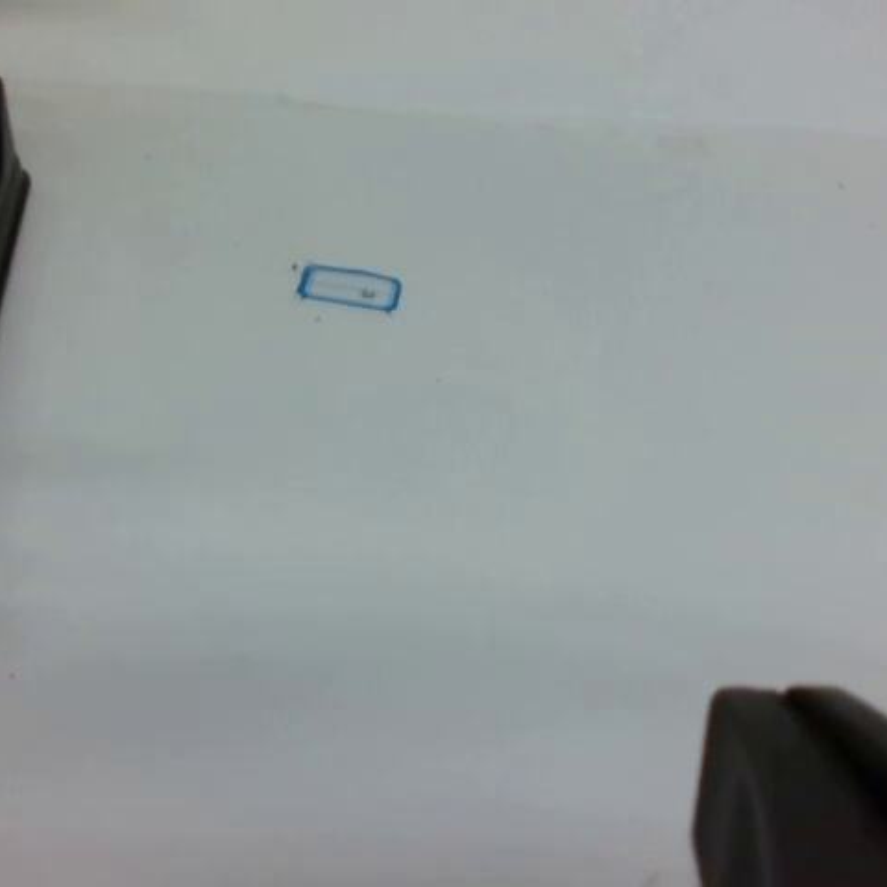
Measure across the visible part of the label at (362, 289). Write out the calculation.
Actual span ~ 3.7 cm
Edge pixels: (301, 279), (399, 295)
Span in the image = sqrt((399 - 301)**2 + (295 - 279)**2) = 99 px
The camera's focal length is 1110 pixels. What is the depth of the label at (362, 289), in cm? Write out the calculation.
Depth = focal length * actual span / span in the image = 1110 * 3.7 / 99 = 41.5 cm
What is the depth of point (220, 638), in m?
0.290
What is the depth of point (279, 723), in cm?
27.4
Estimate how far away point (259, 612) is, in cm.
29.7
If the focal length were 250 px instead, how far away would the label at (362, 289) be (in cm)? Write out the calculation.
Depth = focal length * actual span / span in the image = 250 * 3.7 / 99 = 9.3 cm
